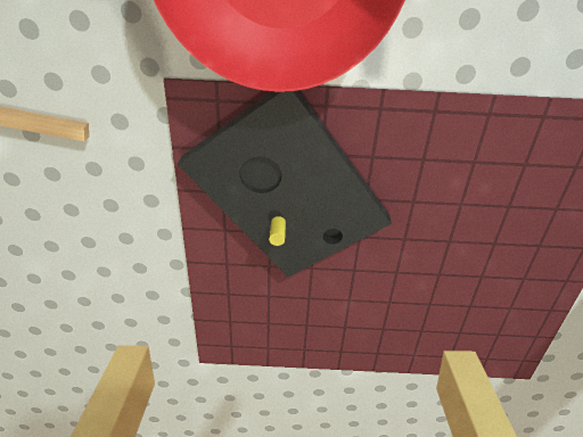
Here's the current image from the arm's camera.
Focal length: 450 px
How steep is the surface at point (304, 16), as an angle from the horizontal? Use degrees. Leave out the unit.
0
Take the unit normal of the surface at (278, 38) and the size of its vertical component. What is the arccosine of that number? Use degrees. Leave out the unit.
32
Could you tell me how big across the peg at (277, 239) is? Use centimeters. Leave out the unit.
0.9
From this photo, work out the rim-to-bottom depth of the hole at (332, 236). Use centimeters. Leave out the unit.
0.7
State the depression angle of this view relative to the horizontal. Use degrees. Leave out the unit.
54
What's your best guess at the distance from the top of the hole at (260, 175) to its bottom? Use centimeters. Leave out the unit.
0.3
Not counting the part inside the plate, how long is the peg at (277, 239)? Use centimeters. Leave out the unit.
1.7
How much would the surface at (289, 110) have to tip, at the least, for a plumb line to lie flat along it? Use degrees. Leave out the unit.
90
